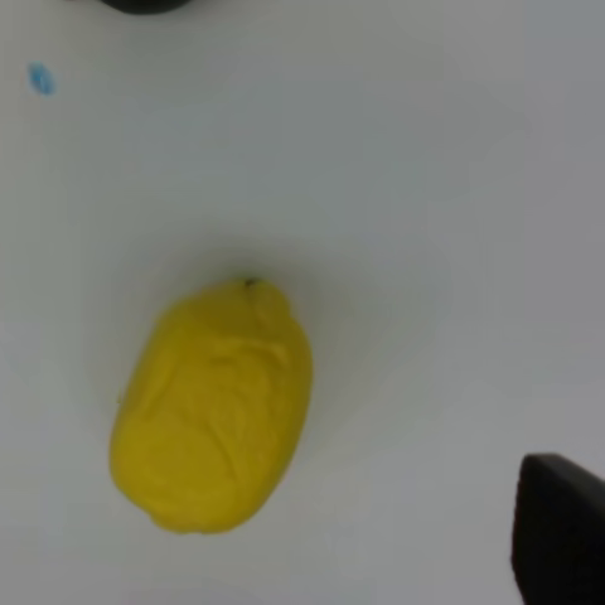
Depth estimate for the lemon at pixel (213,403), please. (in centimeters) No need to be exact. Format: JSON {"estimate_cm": 23}
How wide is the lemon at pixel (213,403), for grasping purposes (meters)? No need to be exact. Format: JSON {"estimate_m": 0.06}
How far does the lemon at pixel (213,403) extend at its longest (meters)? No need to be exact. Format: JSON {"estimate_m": 0.09}
